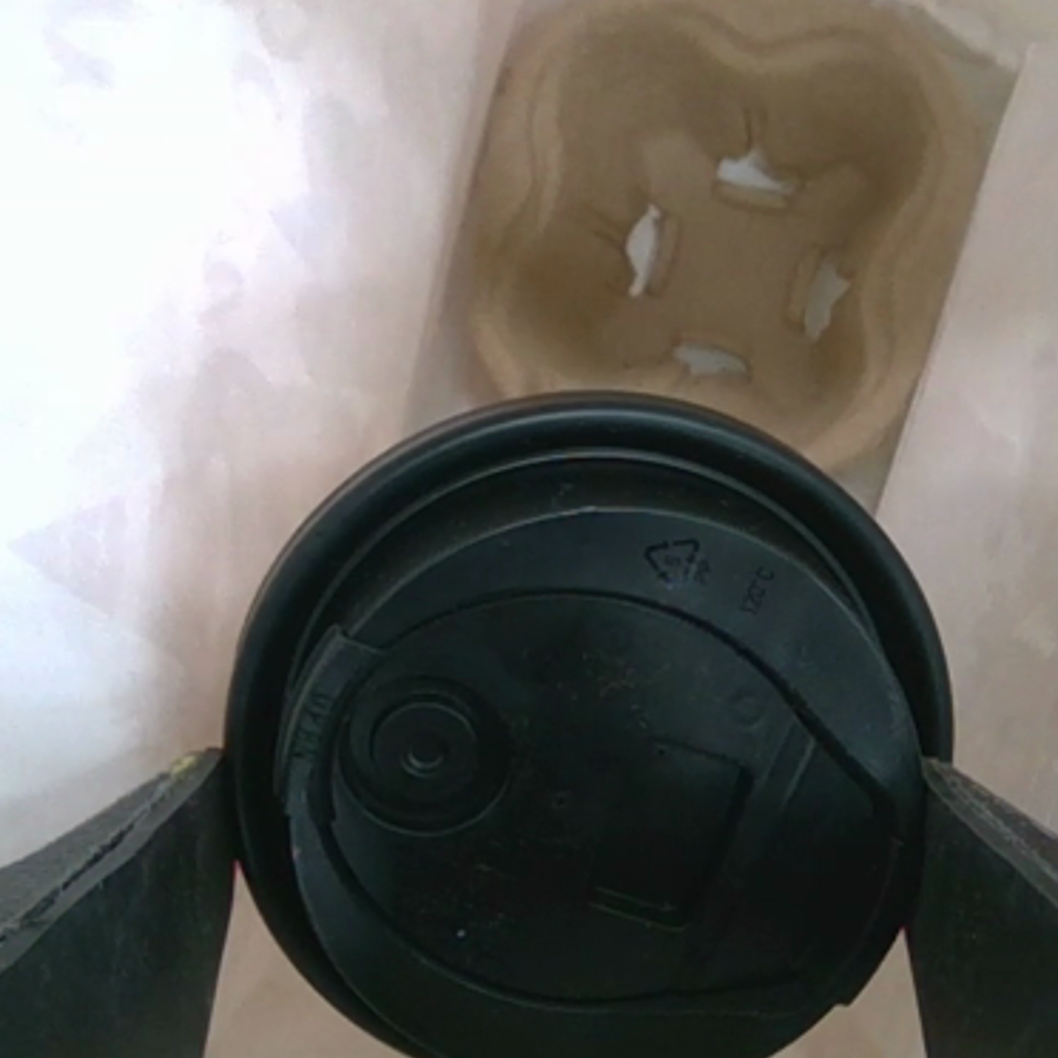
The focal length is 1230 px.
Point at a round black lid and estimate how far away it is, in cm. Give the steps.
Pixel: (592, 695)
Edge pixels: (228, 742), (948, 742)
Span in pixels = 948 - 228 = 720 px
Real span ~ 8.1 cm
Depth = focal length * real span / span in pixels = 1230 * 8.1 / 720 = 13.8 cm
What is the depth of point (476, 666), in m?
0.129
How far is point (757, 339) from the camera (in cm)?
30.7
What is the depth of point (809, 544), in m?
0.136
